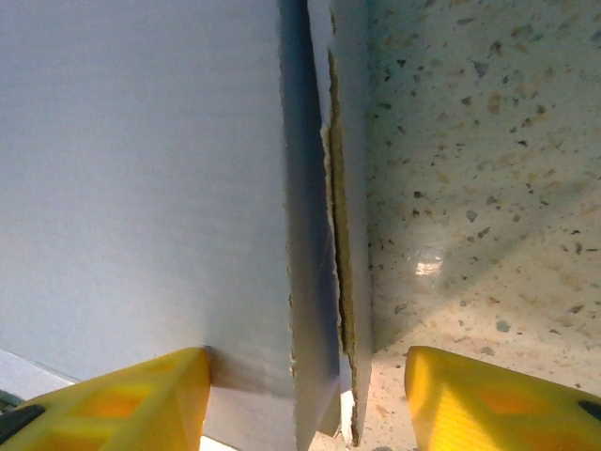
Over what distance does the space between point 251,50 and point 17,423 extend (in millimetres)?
74

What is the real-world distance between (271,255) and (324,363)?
0.119 feet

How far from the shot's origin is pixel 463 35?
79 millimetres

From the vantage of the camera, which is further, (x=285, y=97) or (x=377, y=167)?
(x=377, y=167)

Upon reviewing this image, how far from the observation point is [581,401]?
6.3 centimetres

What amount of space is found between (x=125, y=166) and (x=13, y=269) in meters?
0.07

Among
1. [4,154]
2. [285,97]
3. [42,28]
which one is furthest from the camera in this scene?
[4,154]

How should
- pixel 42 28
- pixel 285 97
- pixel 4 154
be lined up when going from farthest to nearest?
pixel 4 154
pixel 42 28
pixel 285 97

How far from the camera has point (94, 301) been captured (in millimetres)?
109

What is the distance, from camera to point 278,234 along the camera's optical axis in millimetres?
74

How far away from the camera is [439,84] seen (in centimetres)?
8.5

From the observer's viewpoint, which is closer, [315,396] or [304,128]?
[304,128]

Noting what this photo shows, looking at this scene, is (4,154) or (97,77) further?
(4,154)

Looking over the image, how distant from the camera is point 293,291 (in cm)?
7.7

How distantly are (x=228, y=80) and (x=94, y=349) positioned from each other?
98 mm

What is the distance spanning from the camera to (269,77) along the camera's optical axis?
0.07m

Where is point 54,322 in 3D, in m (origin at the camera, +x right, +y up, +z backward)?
(-0.084, -0.032, -0.124)

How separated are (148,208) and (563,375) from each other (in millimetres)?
117

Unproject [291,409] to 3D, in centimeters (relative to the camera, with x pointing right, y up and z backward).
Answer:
(-0.2, -4.2, -8.6)

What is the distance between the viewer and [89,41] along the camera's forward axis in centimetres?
8.2

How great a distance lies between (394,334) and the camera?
0.12 m

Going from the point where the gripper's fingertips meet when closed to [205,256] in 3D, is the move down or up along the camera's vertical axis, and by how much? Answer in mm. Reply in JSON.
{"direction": "up", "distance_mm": 28}

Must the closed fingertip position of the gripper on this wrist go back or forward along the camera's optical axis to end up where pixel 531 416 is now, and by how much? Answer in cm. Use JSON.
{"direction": "back", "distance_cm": 3.3}

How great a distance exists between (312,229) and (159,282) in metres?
0.04

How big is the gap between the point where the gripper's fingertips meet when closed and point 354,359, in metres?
0.01

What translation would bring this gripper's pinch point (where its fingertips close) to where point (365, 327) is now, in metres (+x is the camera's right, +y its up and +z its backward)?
(0.018, 0.005, -0.017)

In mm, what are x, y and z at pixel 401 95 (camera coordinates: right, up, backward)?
(24, 33, -90)
